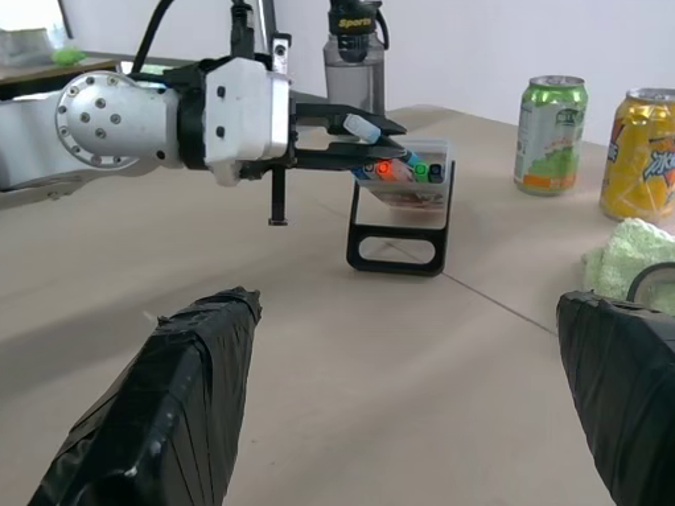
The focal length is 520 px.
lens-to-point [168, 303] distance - 39 cm
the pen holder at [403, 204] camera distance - 43 cm
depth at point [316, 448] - 26 cm
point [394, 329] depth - 34 cm
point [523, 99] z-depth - 50 cm
